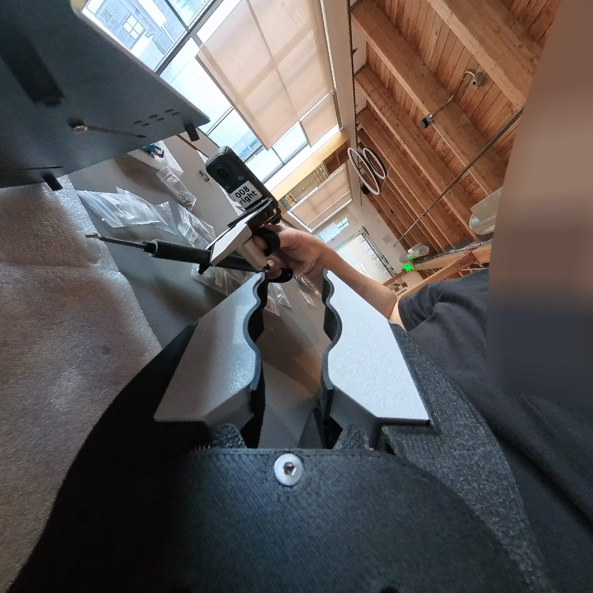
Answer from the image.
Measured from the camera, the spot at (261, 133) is 469.7 cm away.
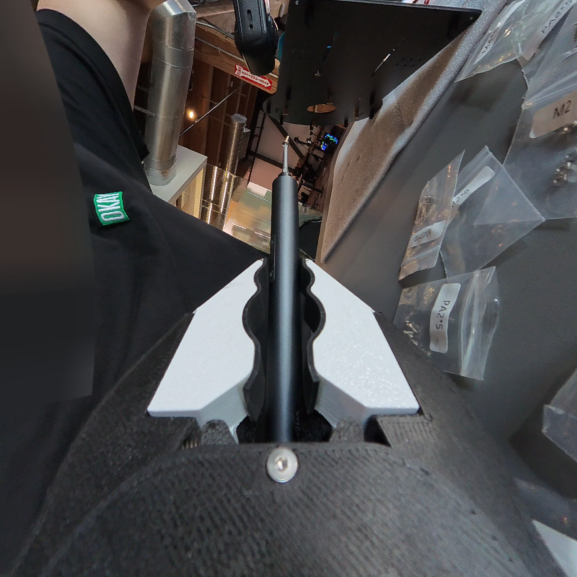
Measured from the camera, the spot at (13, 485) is 21.2 cm away.
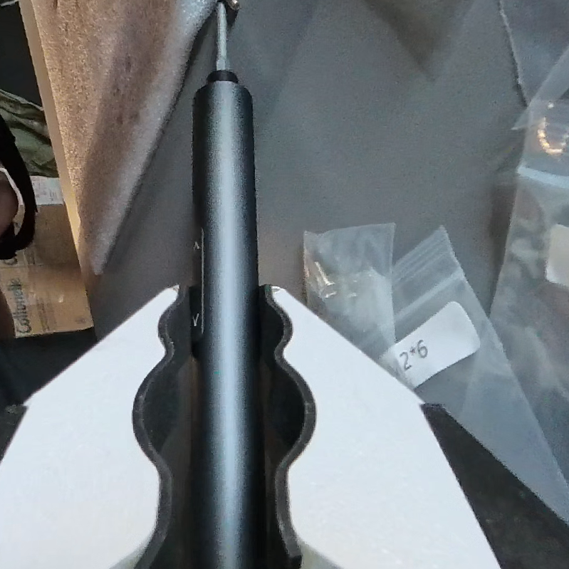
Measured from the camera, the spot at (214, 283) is 13.3 cm away.
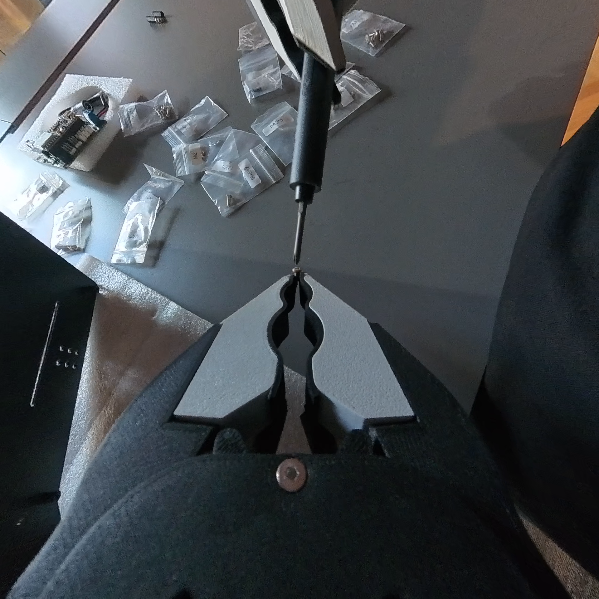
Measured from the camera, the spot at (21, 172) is 30.3 cm away.
